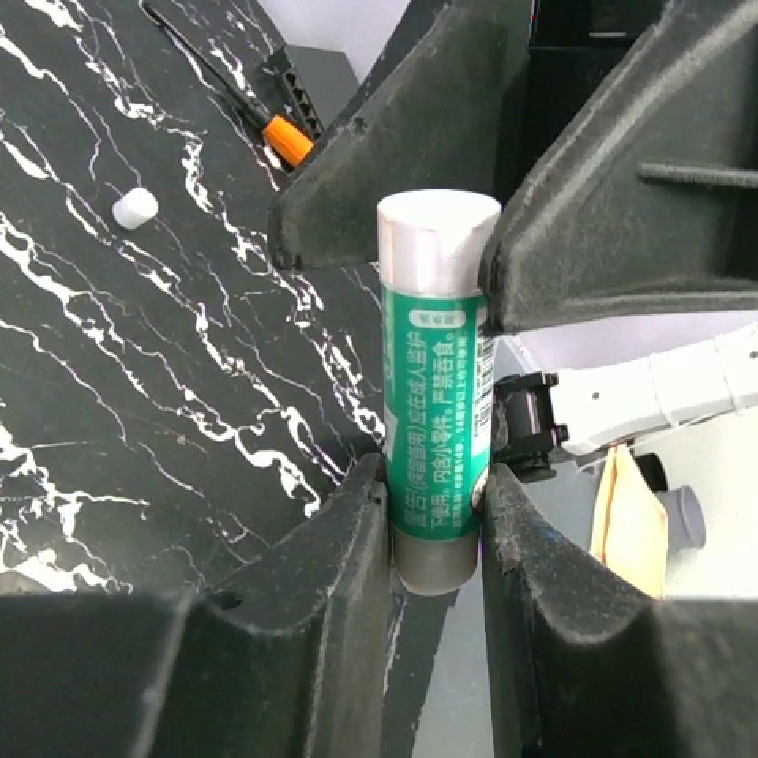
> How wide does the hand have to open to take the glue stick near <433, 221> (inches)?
0.7
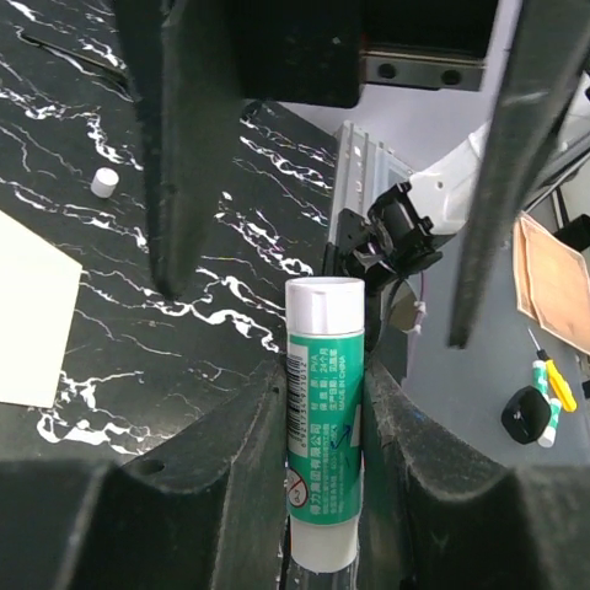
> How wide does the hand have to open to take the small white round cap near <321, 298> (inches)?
0.7
